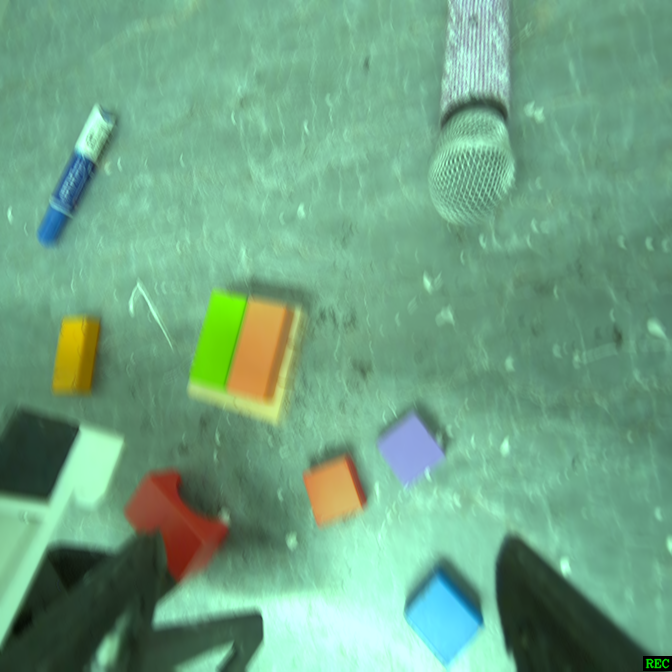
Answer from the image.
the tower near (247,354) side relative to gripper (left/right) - Left
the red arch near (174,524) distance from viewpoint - 0.238 m
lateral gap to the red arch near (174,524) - Left by 0.095 m
